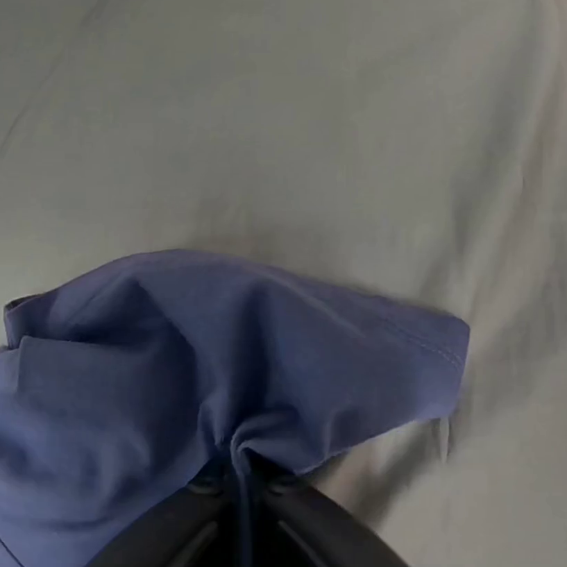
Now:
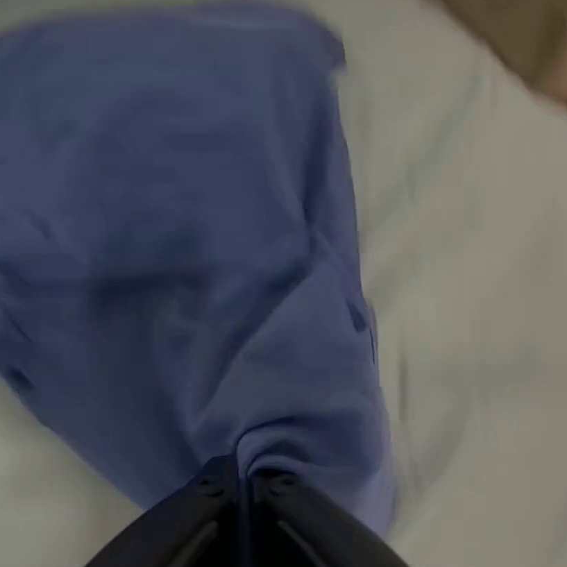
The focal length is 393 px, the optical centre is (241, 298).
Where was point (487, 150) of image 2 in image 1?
out of view
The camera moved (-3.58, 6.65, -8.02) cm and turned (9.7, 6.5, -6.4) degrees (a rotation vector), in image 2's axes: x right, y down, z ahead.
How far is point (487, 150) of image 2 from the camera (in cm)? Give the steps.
In image 1: out of view, so can't triangulate
Depth ≈ 22.0 cm
